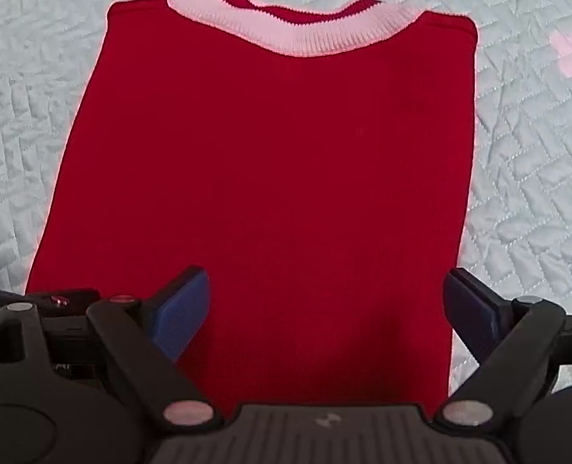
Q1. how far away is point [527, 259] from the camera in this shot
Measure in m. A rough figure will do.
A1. 0.26 m.

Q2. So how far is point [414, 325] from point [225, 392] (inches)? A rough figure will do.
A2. 4 in.

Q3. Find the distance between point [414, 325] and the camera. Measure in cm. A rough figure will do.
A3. 25 cm.

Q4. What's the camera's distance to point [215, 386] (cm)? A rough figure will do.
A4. 25 cm.

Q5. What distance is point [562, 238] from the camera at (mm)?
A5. 258 mm.

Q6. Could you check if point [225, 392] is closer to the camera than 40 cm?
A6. Yes.

